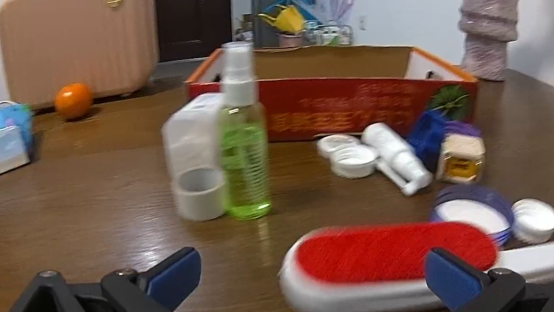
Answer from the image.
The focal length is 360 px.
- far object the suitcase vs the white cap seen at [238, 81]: The suitcase
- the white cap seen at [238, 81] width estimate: 2.0 cm
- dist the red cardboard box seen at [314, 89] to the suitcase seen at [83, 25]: 42.9 cm
